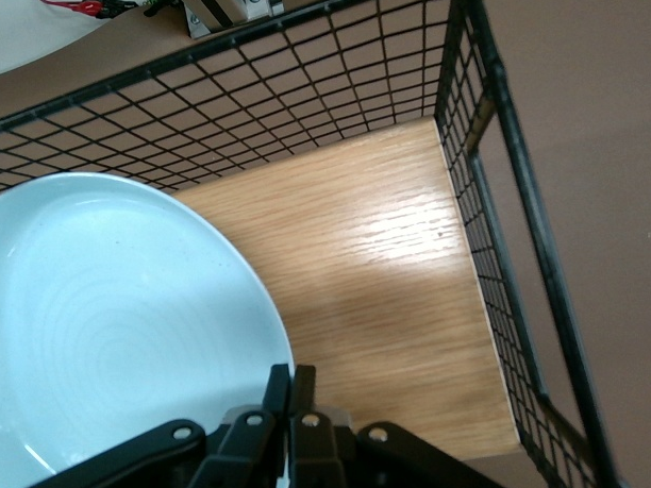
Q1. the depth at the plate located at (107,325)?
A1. 20.4 cm

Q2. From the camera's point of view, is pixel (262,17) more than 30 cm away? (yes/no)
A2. yes

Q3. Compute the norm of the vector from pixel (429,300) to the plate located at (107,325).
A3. 17.1 cm

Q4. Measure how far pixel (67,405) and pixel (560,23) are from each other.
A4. 44.2 cm

